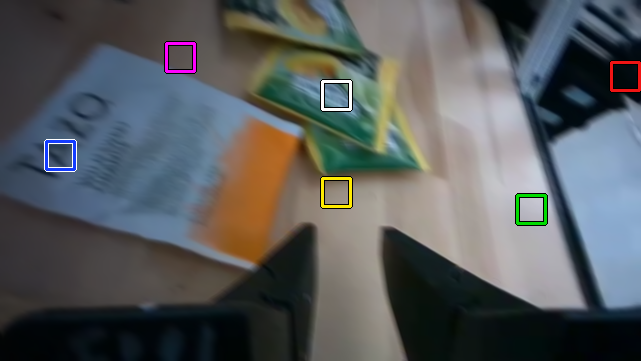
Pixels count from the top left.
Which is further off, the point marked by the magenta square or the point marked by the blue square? point marked by the magenta square
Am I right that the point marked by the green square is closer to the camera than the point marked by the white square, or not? Nope
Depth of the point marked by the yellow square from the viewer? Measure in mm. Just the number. 139
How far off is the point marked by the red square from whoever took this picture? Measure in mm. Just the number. 378
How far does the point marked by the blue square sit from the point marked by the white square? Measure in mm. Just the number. 106
